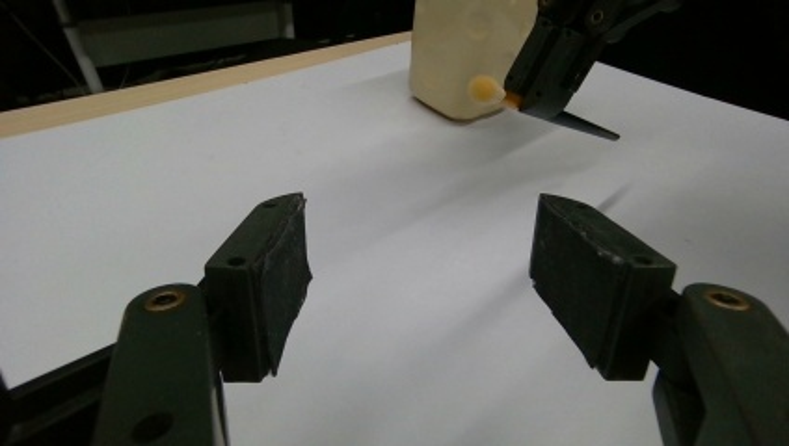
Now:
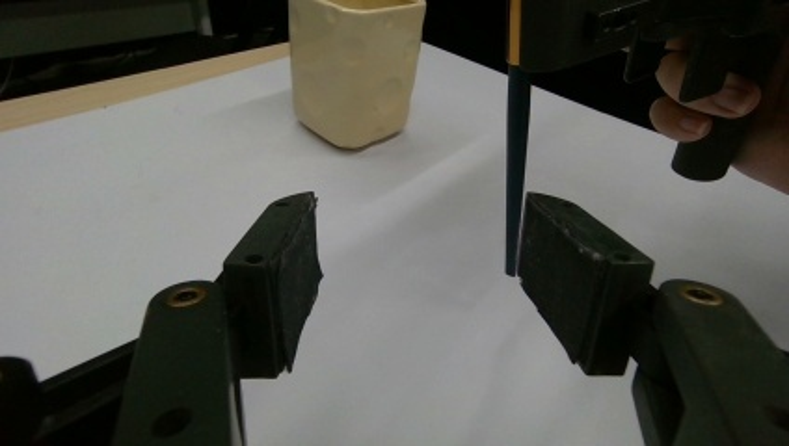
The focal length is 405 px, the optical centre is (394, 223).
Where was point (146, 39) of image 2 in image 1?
[236, 46]
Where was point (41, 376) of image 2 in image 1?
hidden
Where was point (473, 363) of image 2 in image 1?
hidden
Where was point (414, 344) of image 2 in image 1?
hidden
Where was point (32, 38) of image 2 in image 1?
[146, 45]
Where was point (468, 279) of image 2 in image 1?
hidden
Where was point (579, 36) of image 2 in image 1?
out of view
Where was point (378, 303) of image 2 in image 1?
[505, 245]
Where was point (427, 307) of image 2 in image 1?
hidden
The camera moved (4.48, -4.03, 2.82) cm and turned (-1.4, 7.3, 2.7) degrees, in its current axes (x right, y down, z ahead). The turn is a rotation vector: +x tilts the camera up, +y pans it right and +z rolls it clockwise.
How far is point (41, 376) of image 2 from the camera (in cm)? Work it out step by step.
In image 1: hidden, so can't triangulate
Estimated depth ~ 17.5 cm
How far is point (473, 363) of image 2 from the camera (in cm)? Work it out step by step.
In image 1: hidden, so can't triangulate
Estimated depth ~ 20.4 cm
